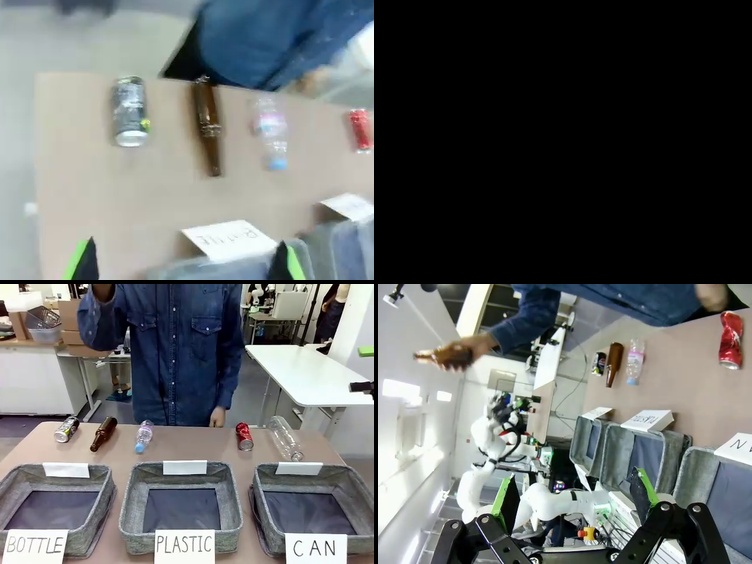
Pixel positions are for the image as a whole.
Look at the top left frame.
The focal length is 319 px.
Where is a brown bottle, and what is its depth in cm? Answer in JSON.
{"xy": [208, 126], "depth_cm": 56.6}
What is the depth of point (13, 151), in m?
1.35
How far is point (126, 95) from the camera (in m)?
0.52
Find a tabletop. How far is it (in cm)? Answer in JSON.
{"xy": [99, 196], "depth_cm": 49.7}
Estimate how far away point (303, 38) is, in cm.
61.6
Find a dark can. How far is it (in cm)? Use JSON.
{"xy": [129, 112], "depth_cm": 50.9}
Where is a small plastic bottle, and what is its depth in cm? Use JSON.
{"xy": [270, 130], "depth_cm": 64.0}
